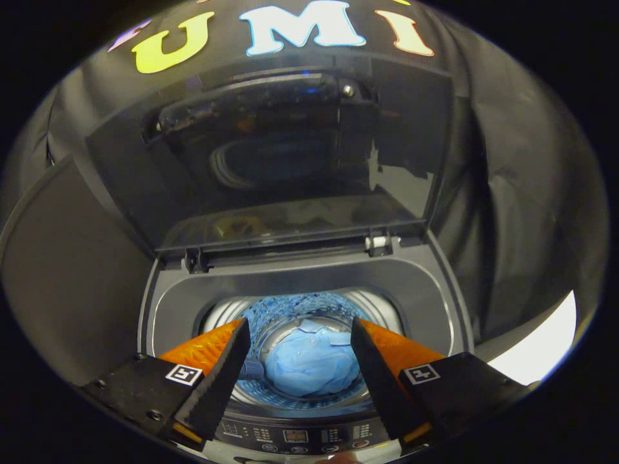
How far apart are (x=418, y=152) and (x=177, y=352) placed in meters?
0.25

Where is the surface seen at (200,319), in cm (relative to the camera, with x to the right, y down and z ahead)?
(-14.9, 13.5, 23.7)

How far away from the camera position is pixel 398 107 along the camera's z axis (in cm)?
13.5

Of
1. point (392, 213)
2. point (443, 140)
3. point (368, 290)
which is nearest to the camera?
point (443, 140)

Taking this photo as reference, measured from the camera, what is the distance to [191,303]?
0.23 meters

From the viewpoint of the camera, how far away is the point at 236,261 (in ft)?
0.77

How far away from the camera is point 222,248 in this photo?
0.23m

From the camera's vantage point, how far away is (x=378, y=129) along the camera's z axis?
0.15 meters

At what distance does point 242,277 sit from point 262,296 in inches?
1.89

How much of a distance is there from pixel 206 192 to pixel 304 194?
97 mm

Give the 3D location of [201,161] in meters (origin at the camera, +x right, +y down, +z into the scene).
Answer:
(-0.095, -0.073, 0.161)

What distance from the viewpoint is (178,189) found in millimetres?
180

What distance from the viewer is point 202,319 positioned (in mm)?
243

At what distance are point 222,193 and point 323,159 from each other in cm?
10.1

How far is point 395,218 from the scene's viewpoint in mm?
223

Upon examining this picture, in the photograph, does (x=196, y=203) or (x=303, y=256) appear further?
(x=303, y=256)

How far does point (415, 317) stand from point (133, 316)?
0.36 meters

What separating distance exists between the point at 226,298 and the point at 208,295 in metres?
0.03

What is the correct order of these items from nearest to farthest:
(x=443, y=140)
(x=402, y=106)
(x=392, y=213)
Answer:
(x=402, y=106) < (x=443, y=140) < (x=392, y=213)

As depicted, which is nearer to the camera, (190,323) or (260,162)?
(260,162)

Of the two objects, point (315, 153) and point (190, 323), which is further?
point (190, 323)

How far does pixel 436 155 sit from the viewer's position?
16.7 centimetres

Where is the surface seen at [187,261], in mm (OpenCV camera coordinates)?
(-146, 39, 221)
